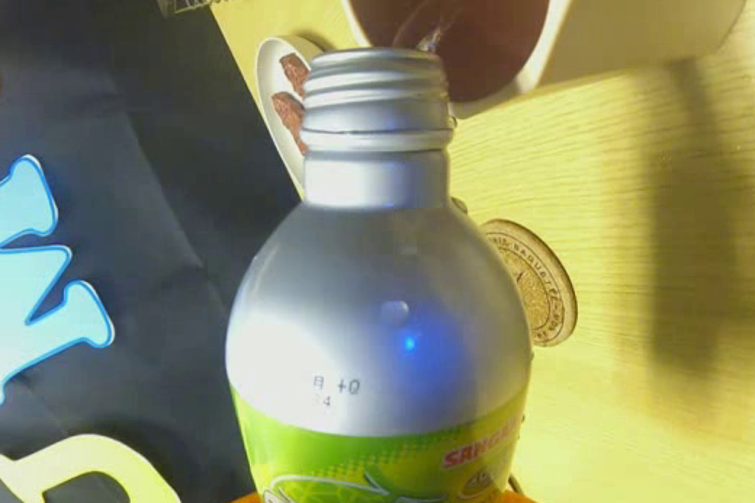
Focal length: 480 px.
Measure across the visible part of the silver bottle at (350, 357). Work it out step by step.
Physical span ≈ 5.8 cm
Opposite edges: (231, 387), (525, 314)
Apparent span = √((525 - 231)² + (387 - 314)²) = 303 px
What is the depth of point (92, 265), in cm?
59.3
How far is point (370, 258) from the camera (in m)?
0.077
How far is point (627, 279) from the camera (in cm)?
23.7
